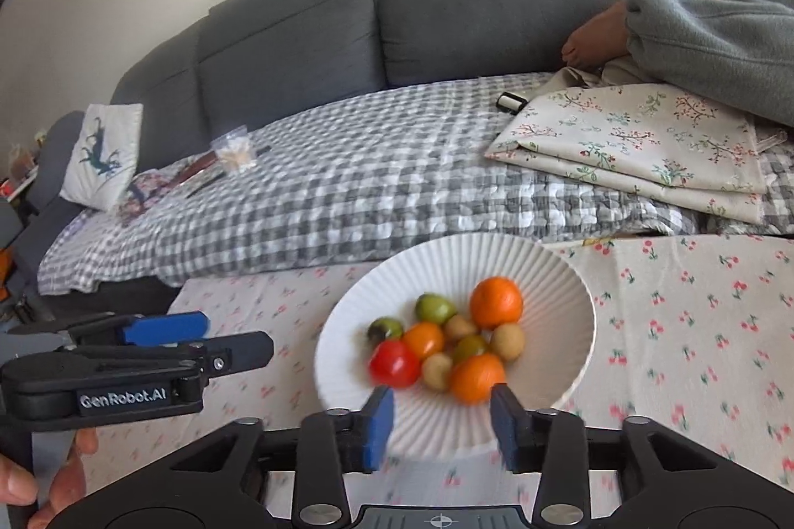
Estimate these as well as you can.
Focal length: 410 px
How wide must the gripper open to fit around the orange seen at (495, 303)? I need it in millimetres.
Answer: 40 millimetres
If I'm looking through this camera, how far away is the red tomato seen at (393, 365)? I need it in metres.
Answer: 0.290 metres
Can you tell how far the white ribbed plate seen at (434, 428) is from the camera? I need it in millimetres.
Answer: 263 millimetres
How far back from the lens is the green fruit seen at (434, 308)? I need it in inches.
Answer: 13.2 inches
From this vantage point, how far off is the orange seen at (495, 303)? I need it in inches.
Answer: 12.0 inches
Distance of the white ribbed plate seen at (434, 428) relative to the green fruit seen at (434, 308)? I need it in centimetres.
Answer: 10.6 centimetres
